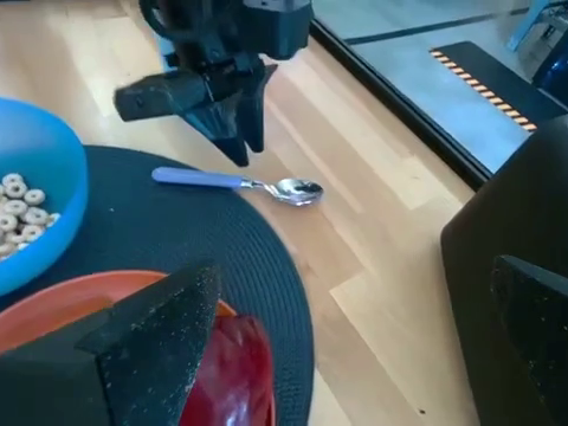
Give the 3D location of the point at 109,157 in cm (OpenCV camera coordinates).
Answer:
(-16.9, -5.3, 38.9)

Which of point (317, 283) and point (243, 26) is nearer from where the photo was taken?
point (243, 26)

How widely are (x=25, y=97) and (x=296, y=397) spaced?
0.406m

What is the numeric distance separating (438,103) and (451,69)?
1.558 feet

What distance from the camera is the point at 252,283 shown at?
1.086 feet

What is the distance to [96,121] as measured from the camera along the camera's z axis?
0.422 metres

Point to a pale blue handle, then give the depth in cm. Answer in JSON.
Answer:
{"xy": [195, 178], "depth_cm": 37.7}

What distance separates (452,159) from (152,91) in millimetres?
365

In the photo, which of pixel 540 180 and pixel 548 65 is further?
pixel 548 65

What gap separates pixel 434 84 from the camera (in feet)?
7.403

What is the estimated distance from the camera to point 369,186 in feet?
1.396

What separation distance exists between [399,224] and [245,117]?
0.624 ft

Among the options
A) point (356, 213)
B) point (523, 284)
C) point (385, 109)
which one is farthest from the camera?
point (385, 109)

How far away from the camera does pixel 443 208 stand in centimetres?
42.2

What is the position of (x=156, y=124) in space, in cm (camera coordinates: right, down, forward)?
(-13.7, -9.6, 43.3)

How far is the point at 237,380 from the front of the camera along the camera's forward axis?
217 mm

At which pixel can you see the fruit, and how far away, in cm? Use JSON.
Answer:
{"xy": [238, 367], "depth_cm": 21.9}

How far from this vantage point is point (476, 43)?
8.952 ft

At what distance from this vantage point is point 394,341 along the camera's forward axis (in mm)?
320
